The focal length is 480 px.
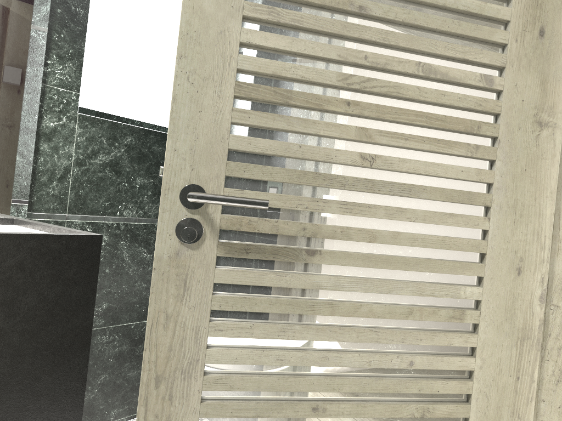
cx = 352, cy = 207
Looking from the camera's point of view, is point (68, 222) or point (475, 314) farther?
point (68, 222)

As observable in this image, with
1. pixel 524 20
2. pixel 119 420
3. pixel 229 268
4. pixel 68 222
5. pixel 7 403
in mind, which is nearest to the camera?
pixel 229 268

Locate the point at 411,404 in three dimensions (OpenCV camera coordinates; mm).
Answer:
(159, 533, 1294)

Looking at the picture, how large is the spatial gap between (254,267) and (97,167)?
1.49 m

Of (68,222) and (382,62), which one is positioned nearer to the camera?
(382,62)

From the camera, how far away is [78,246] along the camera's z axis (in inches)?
64.1

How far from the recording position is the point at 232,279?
1173 millimetres

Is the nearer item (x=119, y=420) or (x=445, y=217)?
(x=445, y=217)

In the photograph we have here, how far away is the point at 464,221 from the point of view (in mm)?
1319

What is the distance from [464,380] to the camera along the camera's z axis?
1.34 m

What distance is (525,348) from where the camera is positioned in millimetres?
1374

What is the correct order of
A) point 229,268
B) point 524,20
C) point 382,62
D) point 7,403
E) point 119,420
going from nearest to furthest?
point 229,268 → point 382,62 → point 524,20 → point 7,403 → point 119,420

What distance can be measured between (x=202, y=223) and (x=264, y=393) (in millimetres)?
459

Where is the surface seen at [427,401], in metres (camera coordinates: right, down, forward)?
(0.21, 0.54, 1.32)

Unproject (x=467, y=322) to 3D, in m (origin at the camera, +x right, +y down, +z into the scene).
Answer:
(0.32, 0.32, 1.33)

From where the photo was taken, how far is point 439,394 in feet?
4.37

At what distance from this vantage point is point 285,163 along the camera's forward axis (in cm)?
122

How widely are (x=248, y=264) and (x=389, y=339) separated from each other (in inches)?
16.6

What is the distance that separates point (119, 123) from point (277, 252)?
1.59 m

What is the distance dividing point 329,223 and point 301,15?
0.53 metres

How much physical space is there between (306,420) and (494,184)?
2.66ft

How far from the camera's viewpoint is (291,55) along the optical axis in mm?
1219

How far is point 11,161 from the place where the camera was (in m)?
1.94
